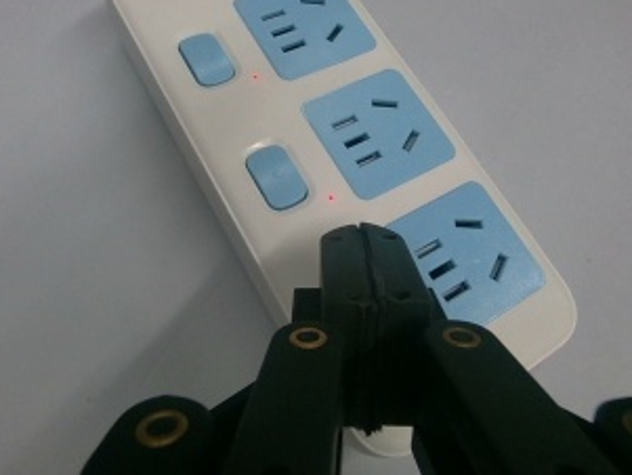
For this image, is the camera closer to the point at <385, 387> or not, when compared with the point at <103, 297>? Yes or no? yes
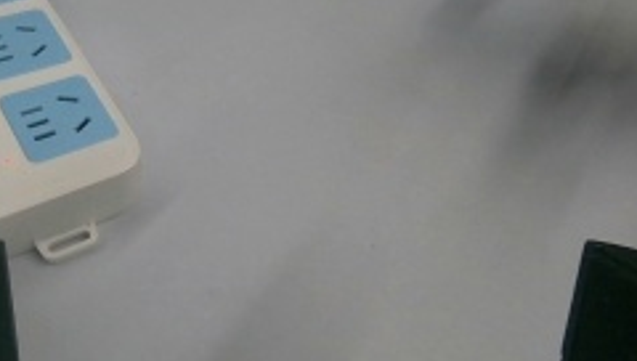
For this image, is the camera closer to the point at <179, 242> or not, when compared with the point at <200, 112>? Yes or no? yes
